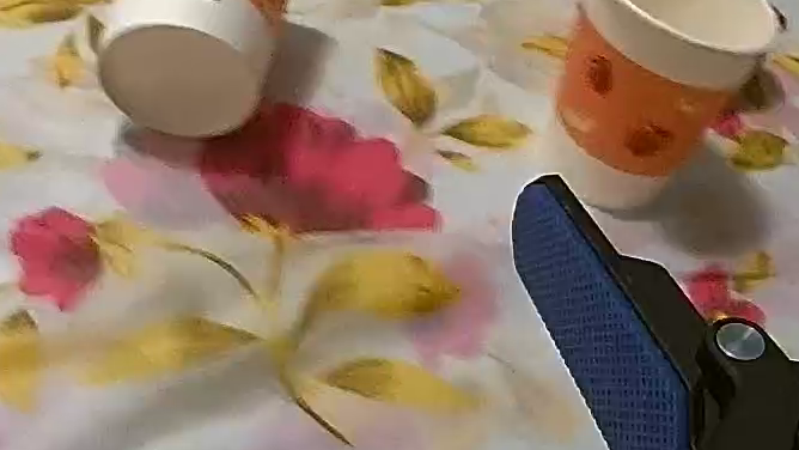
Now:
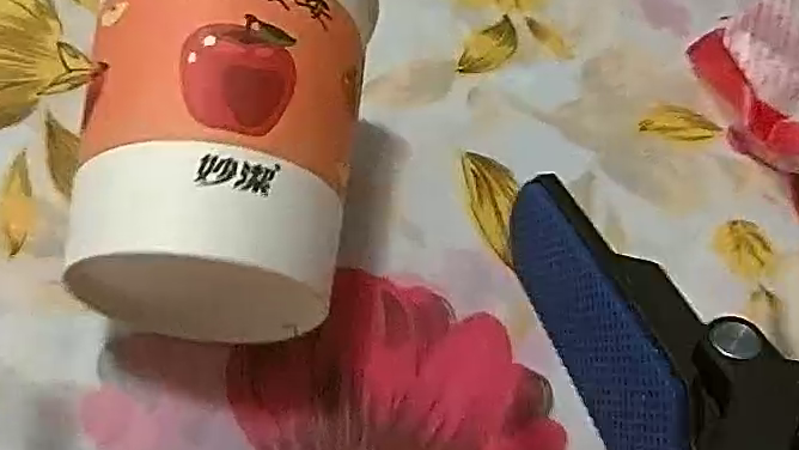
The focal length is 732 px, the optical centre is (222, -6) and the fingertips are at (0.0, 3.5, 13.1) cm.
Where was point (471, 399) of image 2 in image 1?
[366, 182]
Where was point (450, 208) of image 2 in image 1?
[365, 80]
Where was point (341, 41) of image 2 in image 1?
out of view
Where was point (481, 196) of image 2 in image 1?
[388, 74]
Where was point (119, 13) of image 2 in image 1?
out of view
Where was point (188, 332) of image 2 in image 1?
[175, 128]
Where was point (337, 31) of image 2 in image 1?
out of view
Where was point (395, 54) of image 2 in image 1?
out of view
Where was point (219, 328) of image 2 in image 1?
[193, 115]
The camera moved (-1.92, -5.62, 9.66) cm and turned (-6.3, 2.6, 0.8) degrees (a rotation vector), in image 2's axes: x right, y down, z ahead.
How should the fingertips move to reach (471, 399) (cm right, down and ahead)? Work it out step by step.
In image 1: (366, 182)
Lens distortion: too large to triangulate
Depth ≈ 14.0 cm
Right of the camera ≈ 5.6 cm
Down from the camera ≈ 9.2 cm
Offset = (right, down, depth) − fingertips = (5.6, 9.2, 14.0) − (0.0, 3.5, 13.1) = (5.6, 5.7, 0.9) cm
Would the fingertips close on that exact spot? no
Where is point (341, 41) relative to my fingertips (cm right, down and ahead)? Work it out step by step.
In image 1: out of view, so can't triangulate
Depth ≈ 15.2 cm
Right of the camera = (x − centre x) × depth ÷ focal length = (341 − 222) × 15.2 ÷ 732 = 2.5 cm
Down from the camera = (y − centre y) × depth ÷ focal length = (41 − (-6)) × 15.2 ÷ 732 = 1.0 cm
Offset = (right, down, depth) − fingertips = (2.5, 1.0, 15.2) − (0.0, 3.5, 13.1) = (2.5, -2.5, 2.1) cm
Would the fingertips close on that exact spot? no
